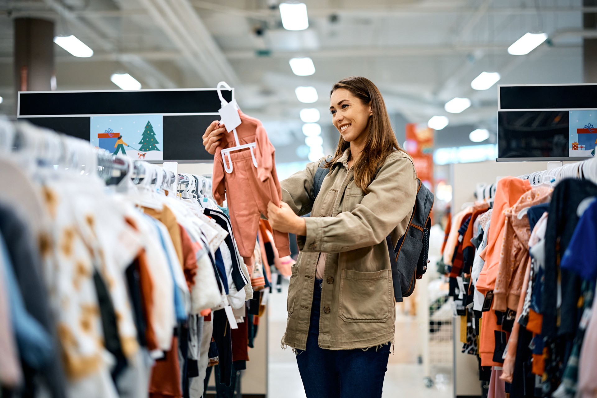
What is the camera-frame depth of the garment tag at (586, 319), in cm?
151.1
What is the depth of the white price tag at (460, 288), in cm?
379.5
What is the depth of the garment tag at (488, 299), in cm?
268.2
